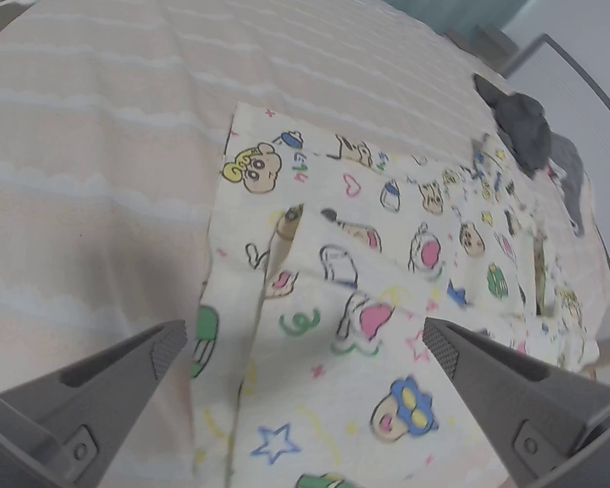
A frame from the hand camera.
Between the surface at (286, 166) and the surface at (518, 154), the greater distance from the camera belongs to the surface at (518, 154).
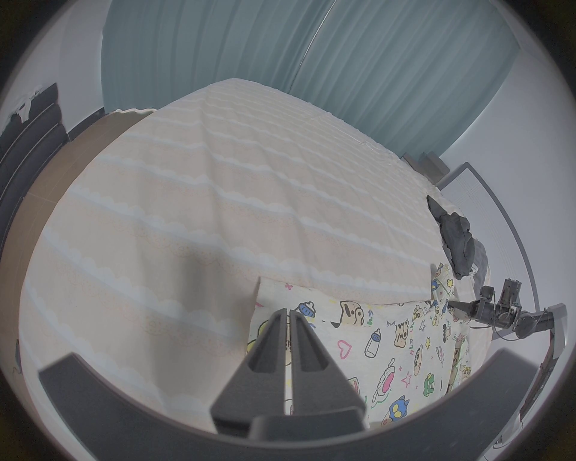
Between the surface at (425, 168) and the surface at (157, 221), the greater distance from the camera belongs to the surface at (425, 168).
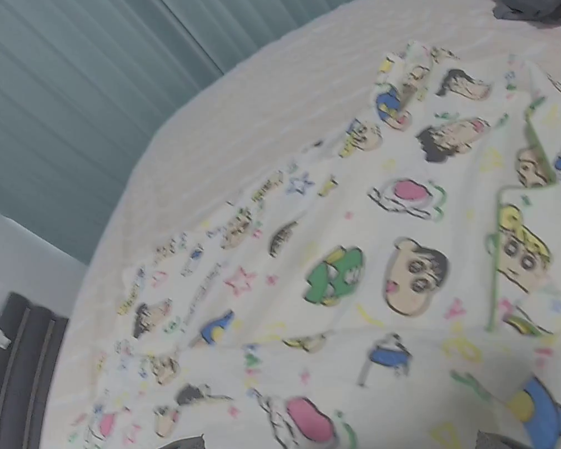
Between the surface at (411, 130) and the surface at (75, 389), the greater distance from the camera belongs to the surface at (75, 389).
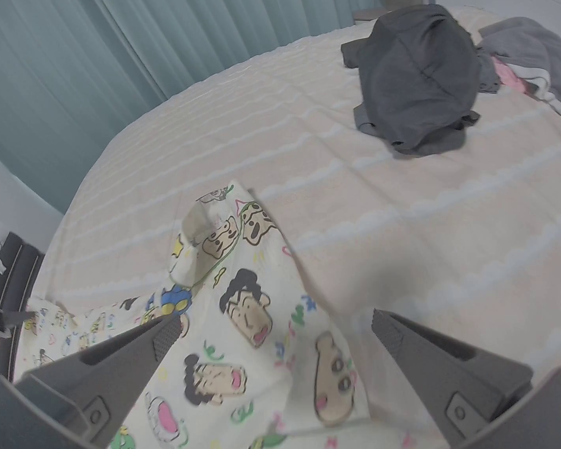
Between the surface at (354, 34) and the surface at (161, 57), the greater distance from the camera belongs to the surface at (161, 57).
